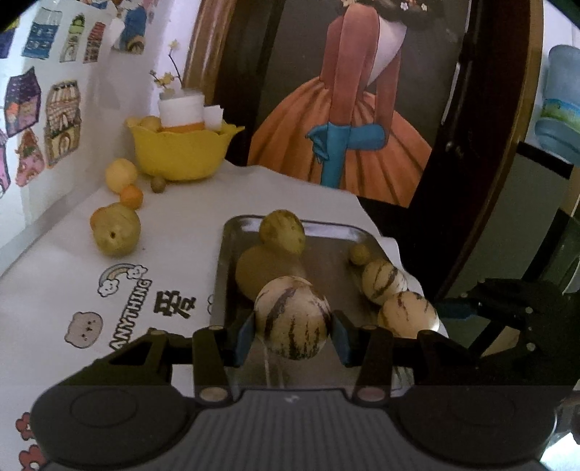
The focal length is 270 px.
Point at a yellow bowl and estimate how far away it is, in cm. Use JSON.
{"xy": [172, 156], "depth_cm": 37.4}
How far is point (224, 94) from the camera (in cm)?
66.5
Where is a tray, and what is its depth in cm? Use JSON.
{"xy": [325, 255], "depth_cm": 33.3}
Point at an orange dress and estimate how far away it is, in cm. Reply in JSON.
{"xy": [387, 174], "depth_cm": 84.5}
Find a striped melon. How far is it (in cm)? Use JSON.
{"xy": [293, 316], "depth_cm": 14.3}
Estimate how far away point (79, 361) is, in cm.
13.7
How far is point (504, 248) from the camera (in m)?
0.60
